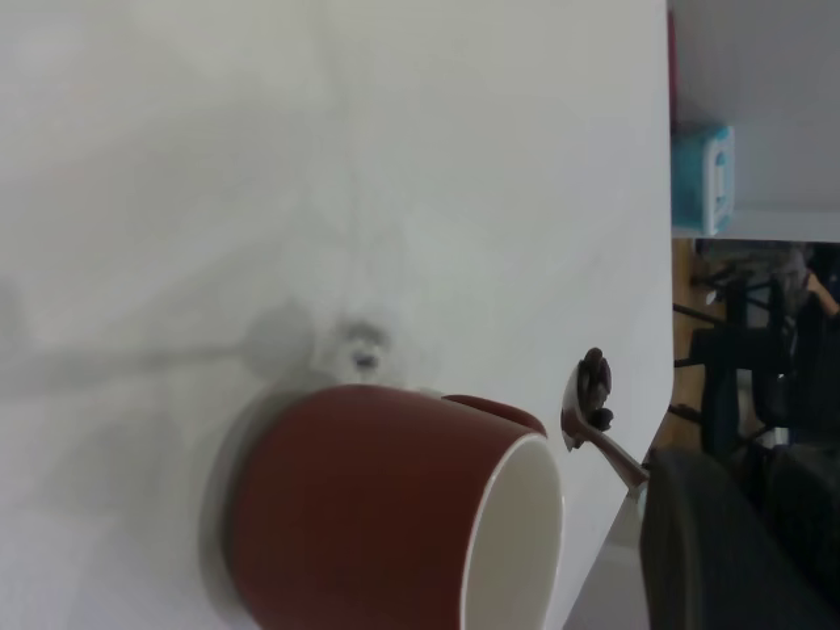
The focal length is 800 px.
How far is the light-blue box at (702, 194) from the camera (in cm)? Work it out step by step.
Real size: about 19.0 cm
Edge pixels: (702, 125), (702, 235)
Apparent size = 235 - 125 = 110 px
Distance from the camera = focal length * real size / apparent size = 800 * 19.0 / 110 = 138.2 cm
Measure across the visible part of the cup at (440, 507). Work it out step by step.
Real size: about 11.1 cm
Edge pixels: (229, 507), (562, 507)
Apparent size = 562 - 229 = 333 px
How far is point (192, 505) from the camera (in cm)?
24.7
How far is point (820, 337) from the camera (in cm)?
344.8
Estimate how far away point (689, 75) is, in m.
1.36
